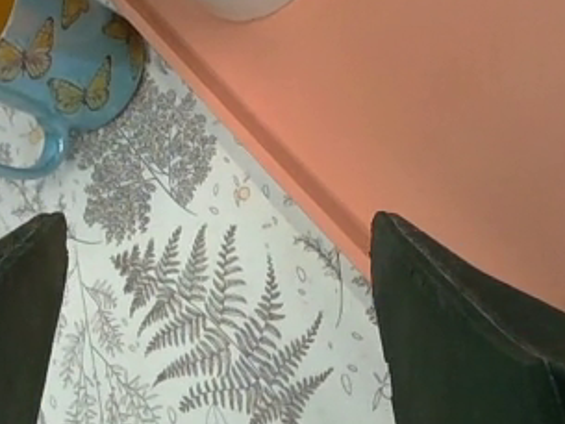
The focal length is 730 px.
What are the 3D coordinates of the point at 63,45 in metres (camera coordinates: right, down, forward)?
(-0.125, -0.095, 0.399)

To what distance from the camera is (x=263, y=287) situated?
0.401m

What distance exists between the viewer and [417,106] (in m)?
0.363

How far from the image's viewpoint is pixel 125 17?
0.438 meters

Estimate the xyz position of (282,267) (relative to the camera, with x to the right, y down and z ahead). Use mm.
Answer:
(-1, 29, 399)

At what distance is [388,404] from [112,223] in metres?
0.203

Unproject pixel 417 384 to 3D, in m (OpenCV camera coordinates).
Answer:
(0.021, 0.026, 0.117)

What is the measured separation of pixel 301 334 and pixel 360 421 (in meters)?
0.051

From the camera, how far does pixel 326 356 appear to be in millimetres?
379

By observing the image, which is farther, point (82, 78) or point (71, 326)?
point (71, 326)

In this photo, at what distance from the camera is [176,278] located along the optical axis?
42.8 centimetres

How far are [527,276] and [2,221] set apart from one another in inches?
13.83

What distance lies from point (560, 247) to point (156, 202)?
0.231 m

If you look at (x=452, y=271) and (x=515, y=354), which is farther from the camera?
(x=452, y=271)

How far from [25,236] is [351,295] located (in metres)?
0.268

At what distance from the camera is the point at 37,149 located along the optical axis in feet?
1.643

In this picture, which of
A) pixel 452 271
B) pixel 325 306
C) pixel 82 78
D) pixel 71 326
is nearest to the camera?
pixel 452 271

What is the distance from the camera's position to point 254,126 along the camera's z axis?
395mm

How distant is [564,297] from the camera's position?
318 mm

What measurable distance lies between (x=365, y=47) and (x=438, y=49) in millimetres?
39

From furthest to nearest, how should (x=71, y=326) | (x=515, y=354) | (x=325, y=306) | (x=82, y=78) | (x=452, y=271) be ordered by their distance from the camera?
1. (x=71, y=326)
2. (x=82, y=78)
3. (x=325, y=306)
4. (x=452, y=271)
5. (x=515, y=354)

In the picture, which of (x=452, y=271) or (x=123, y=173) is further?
(x=123, y=173)

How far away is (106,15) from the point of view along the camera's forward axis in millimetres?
434
